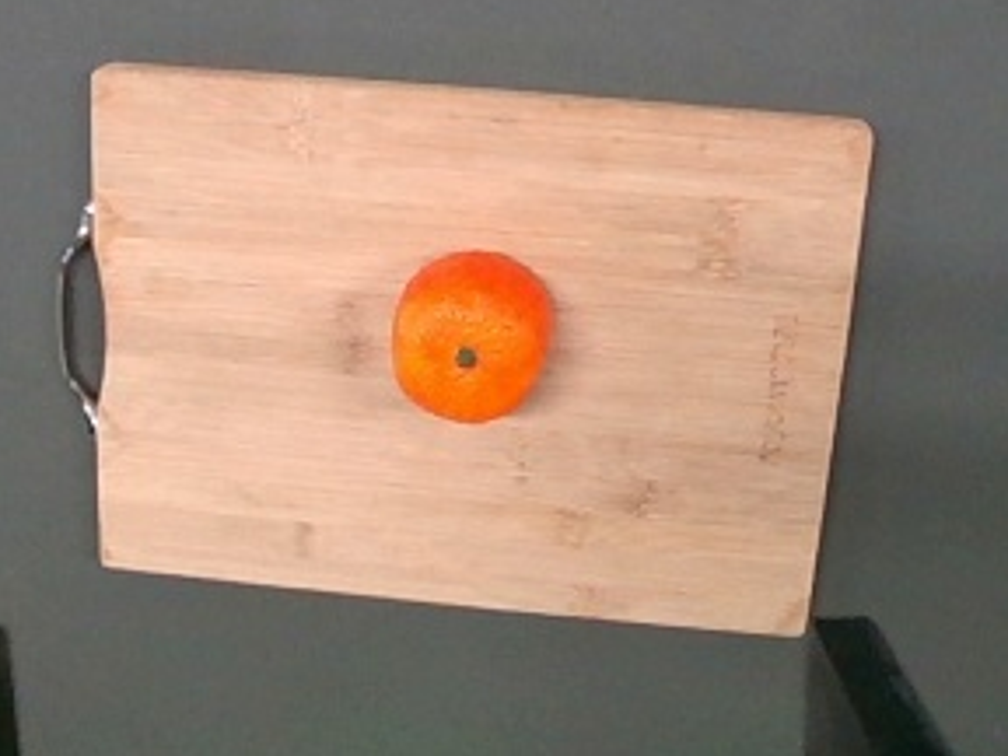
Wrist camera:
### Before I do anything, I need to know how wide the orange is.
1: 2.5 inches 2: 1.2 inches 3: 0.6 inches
1

